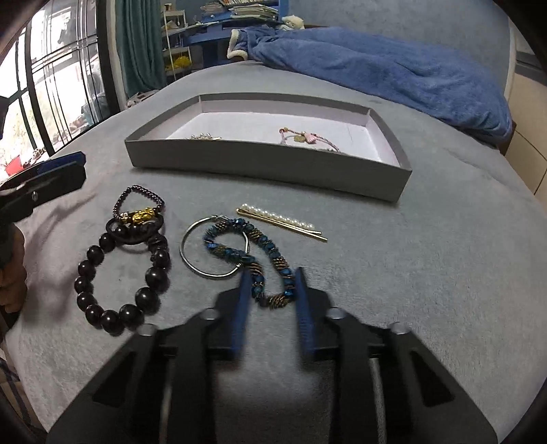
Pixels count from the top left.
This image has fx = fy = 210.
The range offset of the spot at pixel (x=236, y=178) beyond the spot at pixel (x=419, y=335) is 10 cm.
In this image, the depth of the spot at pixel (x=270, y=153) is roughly 16 cm.
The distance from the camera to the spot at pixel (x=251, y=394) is 8 cm.
